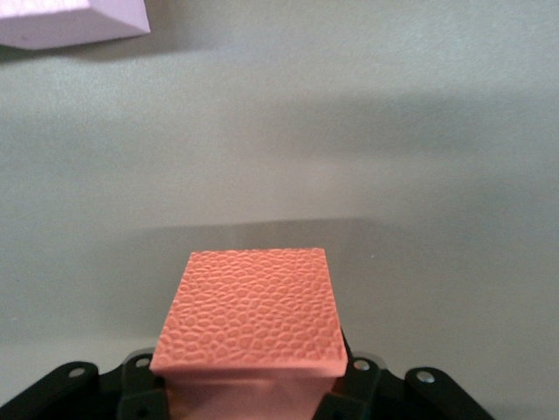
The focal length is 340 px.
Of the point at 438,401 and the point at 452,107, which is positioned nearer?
the point at 438,401

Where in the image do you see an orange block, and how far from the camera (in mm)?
[249,319], 114 mm

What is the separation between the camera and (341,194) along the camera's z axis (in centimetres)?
20.4

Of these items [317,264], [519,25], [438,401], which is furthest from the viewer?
[519,25]

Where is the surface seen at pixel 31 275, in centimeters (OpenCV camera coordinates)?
(-15.9, 3.9, 21.2)

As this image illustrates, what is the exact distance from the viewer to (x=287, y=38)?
174 millimetres

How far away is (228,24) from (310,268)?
0.128 m

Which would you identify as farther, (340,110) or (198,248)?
(198,248)

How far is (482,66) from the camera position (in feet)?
0.601

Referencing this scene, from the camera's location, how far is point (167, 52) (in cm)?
17.4

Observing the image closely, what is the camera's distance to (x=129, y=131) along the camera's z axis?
18.6cm

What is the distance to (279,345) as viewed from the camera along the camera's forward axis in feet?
0.345

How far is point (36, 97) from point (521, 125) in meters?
0.270

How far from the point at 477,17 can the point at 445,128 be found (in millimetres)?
57

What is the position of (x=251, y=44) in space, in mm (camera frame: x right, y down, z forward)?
(-16, -88, 174)

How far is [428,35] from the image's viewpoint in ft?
0.579

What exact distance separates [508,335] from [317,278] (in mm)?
199

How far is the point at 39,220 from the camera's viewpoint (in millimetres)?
200
